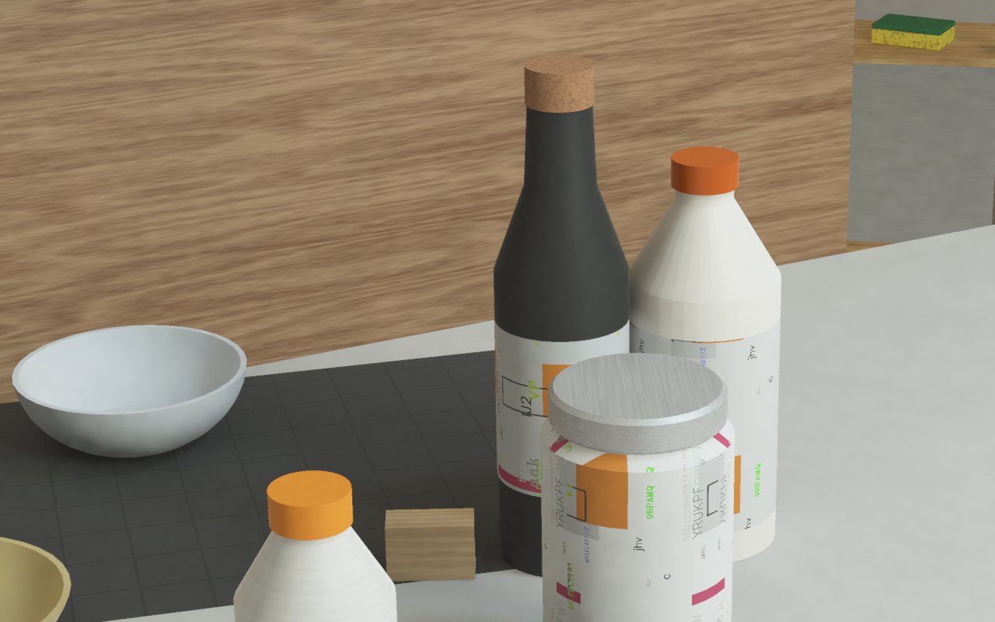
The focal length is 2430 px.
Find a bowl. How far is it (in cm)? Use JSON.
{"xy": [130, 385], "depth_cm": 128.4}
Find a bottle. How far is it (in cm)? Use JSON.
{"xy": [550, 288], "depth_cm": 104.5}
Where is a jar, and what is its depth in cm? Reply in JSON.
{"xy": [637, 492], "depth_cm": 93.0}
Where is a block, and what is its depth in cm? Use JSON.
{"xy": [430, 544], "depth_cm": 108.9}
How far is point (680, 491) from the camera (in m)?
0.933
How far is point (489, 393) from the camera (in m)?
1.293
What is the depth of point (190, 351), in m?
1.284
